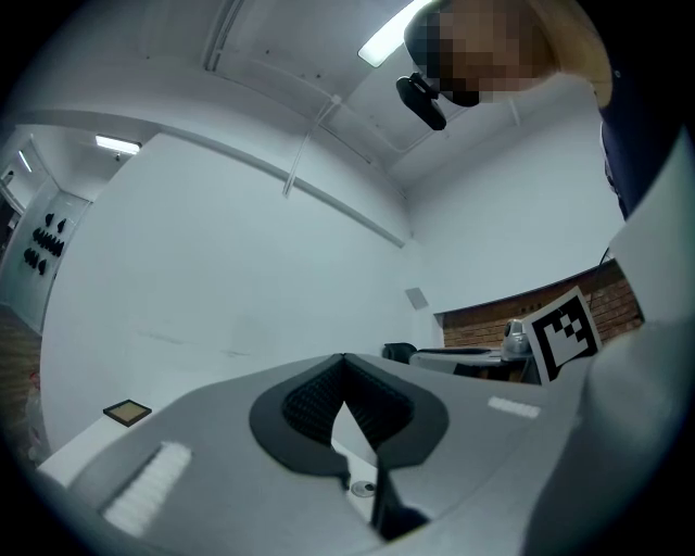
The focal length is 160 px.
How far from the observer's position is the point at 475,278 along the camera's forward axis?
118.0cm

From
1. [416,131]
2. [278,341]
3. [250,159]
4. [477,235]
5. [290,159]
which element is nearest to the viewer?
[278,341]

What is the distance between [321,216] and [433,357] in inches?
43.24

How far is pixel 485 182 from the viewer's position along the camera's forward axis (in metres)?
1.26

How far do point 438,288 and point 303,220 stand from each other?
1.29 m

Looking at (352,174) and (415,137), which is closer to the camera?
(352,174)

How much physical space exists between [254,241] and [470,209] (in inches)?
74.22

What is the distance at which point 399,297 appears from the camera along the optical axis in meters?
1.38

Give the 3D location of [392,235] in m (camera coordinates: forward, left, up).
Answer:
(1.523, -0.453, 0.395)

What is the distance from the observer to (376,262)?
132.1cm

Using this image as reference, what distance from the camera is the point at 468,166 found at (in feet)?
4.78

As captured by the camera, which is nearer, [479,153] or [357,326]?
[357,326]

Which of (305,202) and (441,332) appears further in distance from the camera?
(441,332)

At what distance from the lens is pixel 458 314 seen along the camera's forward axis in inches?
51.40

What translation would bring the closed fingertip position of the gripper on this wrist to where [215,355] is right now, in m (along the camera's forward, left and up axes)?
(0.397, 0.518, -0.261)

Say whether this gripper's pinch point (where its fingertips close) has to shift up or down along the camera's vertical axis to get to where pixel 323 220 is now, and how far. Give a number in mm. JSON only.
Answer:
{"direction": "up", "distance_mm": 433}

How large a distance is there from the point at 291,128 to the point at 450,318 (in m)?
2.27

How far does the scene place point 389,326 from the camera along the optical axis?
118.7 centimetres

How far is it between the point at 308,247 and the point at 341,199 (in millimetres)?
526

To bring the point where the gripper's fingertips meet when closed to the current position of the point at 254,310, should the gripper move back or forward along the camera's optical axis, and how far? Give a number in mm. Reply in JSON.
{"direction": "forward", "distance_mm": 556}

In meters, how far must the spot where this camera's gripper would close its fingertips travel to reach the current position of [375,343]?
1.04

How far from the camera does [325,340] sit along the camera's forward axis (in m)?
0.84

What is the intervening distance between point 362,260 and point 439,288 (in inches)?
31.51

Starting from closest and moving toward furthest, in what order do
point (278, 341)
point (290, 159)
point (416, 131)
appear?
point (278, 341), point (290, 159), point (416, 131)

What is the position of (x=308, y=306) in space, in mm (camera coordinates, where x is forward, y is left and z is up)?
(841, 192, -163)

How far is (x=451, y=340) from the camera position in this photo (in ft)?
4.20

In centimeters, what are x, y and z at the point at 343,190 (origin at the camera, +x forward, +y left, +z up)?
(127.0, 1.6, 70.9)
